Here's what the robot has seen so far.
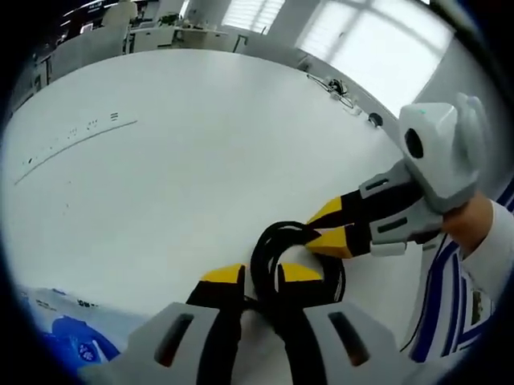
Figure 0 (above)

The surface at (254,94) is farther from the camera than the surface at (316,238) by 20 centimetres.
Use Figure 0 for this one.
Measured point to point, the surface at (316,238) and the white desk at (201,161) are 16 centimetres apart.
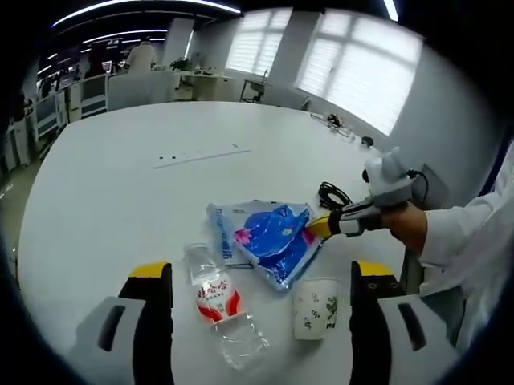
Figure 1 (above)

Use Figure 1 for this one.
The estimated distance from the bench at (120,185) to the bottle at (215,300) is 31 centimetres.
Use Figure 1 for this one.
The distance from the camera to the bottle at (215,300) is 14 centimetres.
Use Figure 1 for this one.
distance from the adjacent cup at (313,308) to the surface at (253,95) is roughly 337 centimetres
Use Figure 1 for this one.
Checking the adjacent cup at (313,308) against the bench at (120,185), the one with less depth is the adjacent cup.
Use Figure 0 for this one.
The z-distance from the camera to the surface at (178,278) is 11 centimetres.
